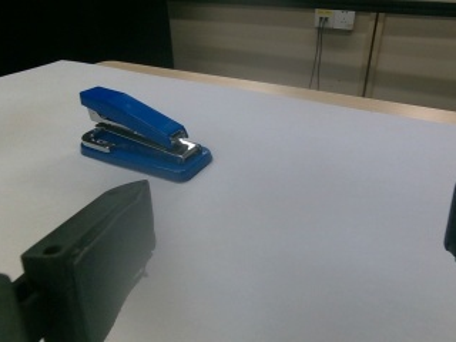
> Determine the physical width of the blue stapler. Answer in a sentence.
It's about 0.056 m across.
> At what distance from the camera does the blue stapler appear? Tell me briefly.
Depth: 0.285 m.
